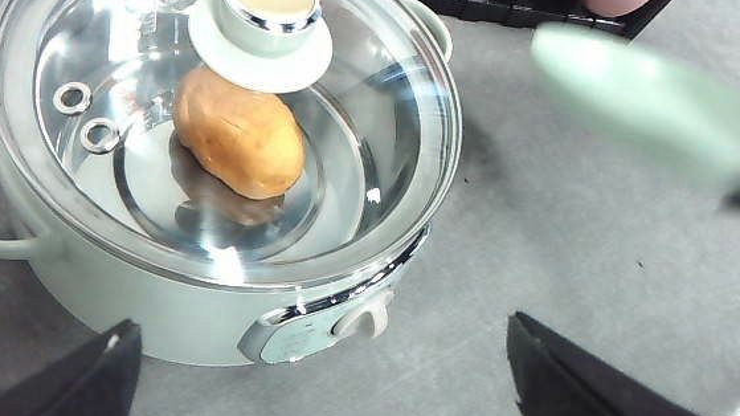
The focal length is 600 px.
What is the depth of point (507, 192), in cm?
51.7
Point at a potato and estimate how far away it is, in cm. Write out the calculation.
Location: (241, 131)
Endpoints: (174, 109), (303, 164)
Size in pixels = sqrt((303 - 174)^2 + (164 - 109)^2) = 140 px
Real size: about 8.4 cm
Distance = focal length * real size / size in pixels = 600 * 8.4 / 140 = 36.0 cm
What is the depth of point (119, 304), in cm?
29.1
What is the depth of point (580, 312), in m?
0.474
